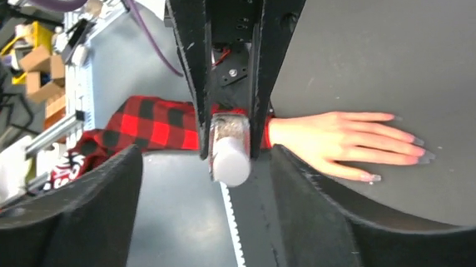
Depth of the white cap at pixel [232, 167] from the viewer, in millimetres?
142
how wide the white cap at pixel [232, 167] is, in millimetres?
17
